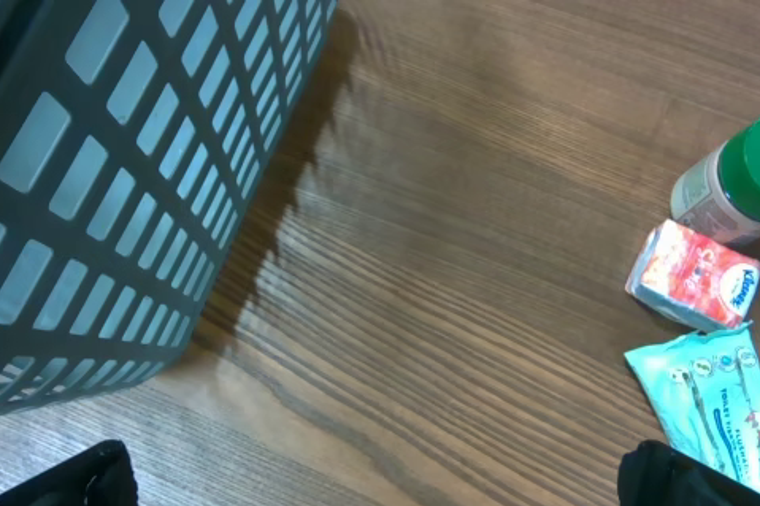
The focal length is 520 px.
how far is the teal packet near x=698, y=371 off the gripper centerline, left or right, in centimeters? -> Right 20.2 centimeters.
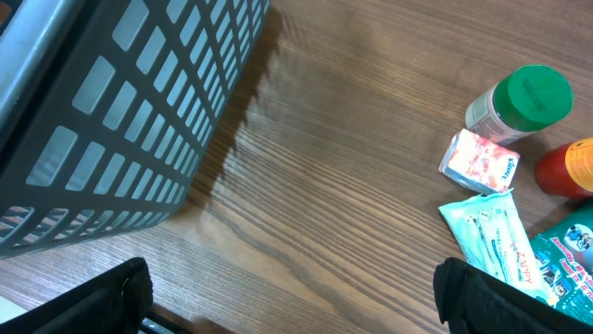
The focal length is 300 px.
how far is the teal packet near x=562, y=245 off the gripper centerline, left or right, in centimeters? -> Right 29.6 centimeters.
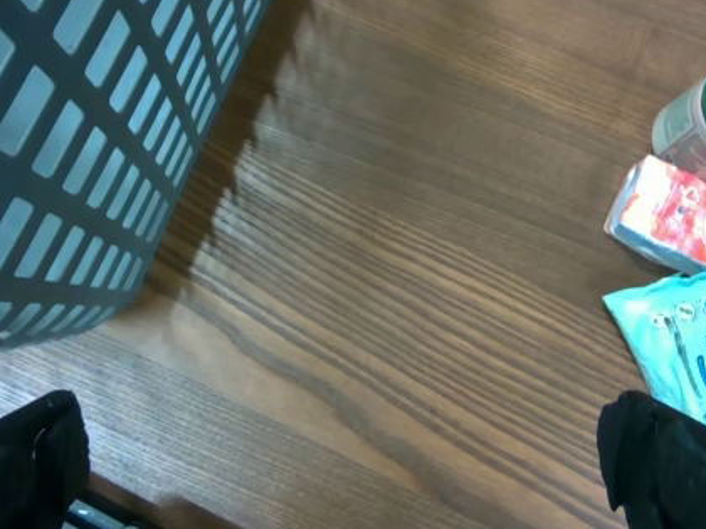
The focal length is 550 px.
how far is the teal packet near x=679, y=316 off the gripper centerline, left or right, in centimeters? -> Right 20.1 centimeters.
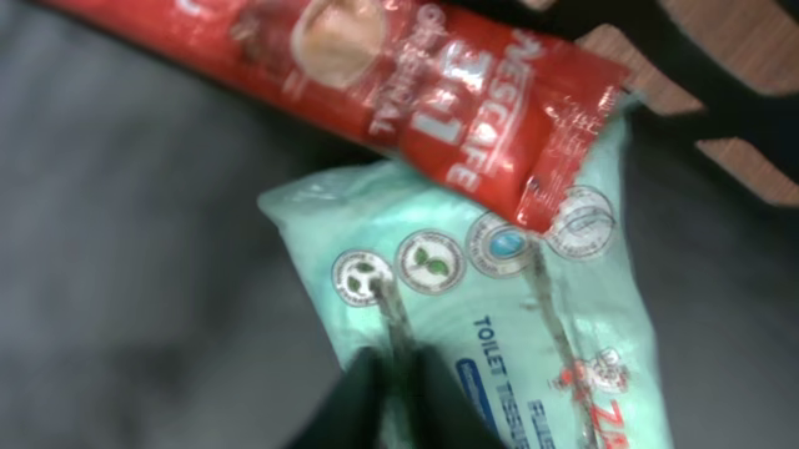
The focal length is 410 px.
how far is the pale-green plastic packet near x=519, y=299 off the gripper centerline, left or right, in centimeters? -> Right 2.5 centimeters.
